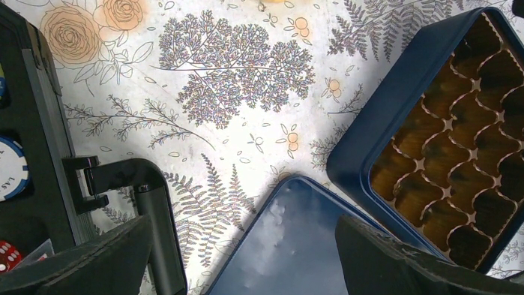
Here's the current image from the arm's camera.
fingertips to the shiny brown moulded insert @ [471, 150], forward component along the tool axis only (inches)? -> roughly 5.1 in
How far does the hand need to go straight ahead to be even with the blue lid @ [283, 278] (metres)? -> roughly 0.048 m
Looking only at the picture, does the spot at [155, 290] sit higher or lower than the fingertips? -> lower
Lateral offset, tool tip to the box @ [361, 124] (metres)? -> right by 0.102 m
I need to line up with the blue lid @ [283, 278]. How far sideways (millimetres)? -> right by 34 mm
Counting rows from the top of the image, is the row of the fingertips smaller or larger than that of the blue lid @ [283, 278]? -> smaller
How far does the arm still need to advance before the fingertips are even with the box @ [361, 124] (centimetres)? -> roughly 14.4 cm
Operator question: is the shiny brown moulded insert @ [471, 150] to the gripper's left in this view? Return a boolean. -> false
